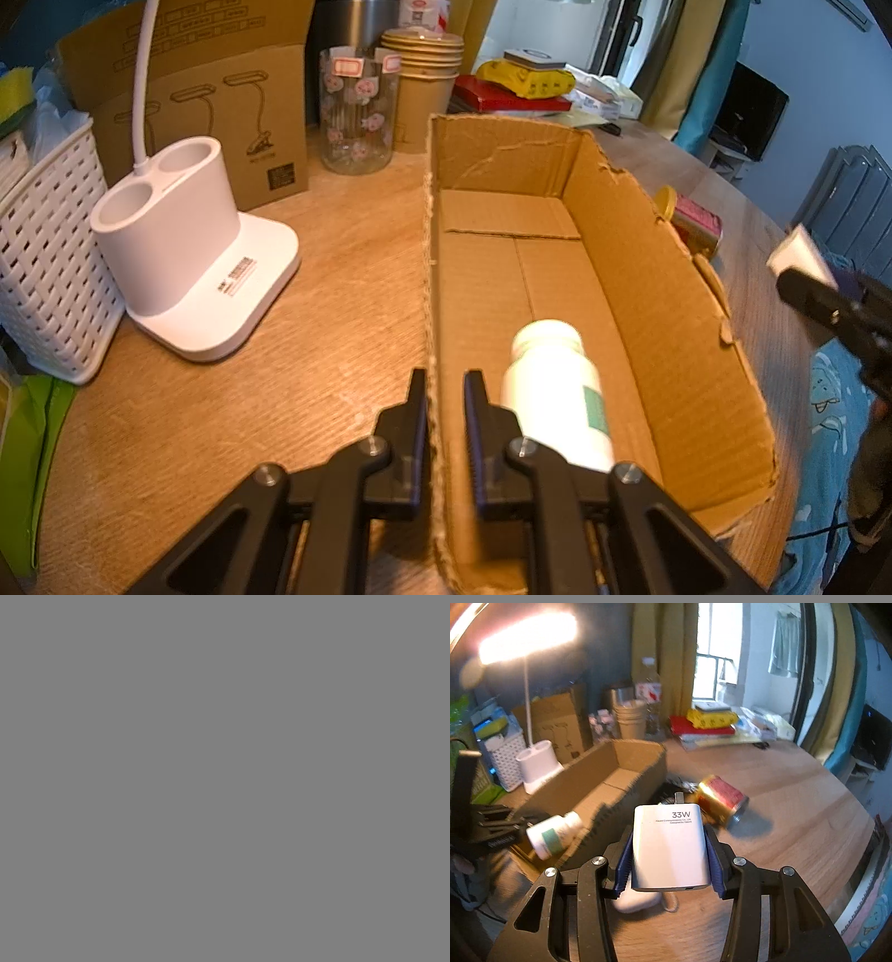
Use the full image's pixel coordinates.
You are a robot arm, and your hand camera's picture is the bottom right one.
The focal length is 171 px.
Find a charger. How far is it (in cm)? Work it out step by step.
Location: (669, 846)
Edge pixels: (632, 845), (705, 839)
Span in the image = sqrt((705 - 632)^2 + (845 - 839)^2) = 73 px
Actual span: about 4.5 cm
Depth = focal length * actual span / span in the image = 171 * 4.5 / 73 = 10.5 cm
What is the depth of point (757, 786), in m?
0.305
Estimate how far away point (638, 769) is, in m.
0.325
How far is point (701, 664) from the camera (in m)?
1.799
